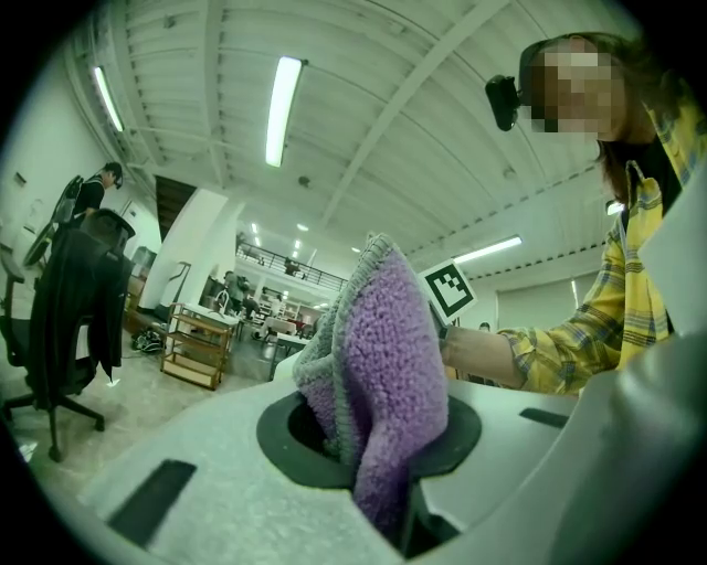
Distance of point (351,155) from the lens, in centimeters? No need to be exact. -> 174 cm.
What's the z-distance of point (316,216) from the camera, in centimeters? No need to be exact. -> 293 cm.
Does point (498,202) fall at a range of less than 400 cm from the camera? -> Yes.
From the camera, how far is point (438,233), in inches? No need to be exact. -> 109 in.
